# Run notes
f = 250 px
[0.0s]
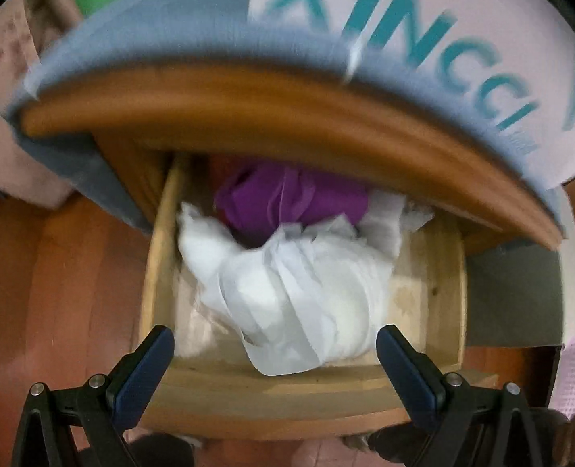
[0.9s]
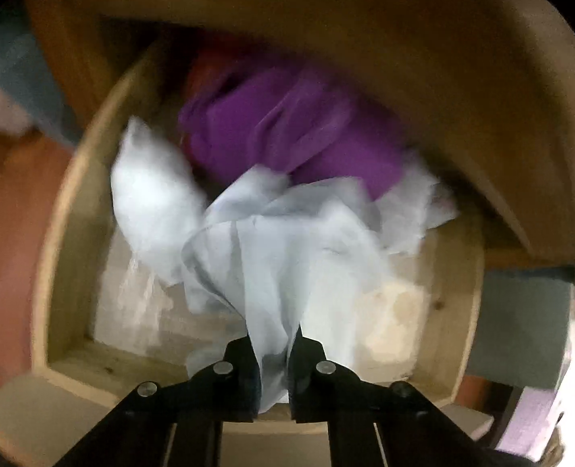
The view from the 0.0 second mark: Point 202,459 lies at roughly 0.353 meters from the camera.
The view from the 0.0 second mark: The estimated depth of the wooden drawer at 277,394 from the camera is 0.172 meters.
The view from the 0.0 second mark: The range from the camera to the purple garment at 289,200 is 0.192 meters.
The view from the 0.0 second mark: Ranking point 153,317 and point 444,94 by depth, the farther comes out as point 153,317.
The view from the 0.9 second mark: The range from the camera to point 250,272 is 0.101 meters.
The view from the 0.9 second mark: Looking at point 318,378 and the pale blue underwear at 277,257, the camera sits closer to point 318,378.
